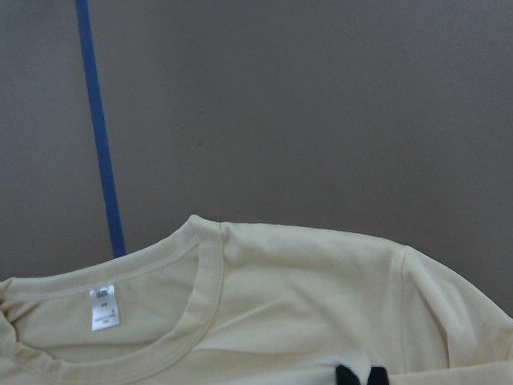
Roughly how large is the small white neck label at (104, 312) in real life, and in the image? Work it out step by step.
Real size ≈ 2.6 cm
Opposite edges: (101, 287), (106, 327)
Size in the image = √((106 - 101)² + (327 - 287)²) = 40 px
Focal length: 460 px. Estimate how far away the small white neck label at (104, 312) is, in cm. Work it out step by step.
Distance from the camera = focal length · real size / size in the image = 460 · 2.6 / 40 = 29.9 cm
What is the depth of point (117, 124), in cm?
32.4
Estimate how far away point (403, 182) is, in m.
0.27
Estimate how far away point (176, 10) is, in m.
0.32
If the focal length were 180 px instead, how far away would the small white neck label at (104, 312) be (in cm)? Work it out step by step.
Distance from the camera = focal length · real size / size in the image = 180 · 2.6 / 40 = 11.7 cm
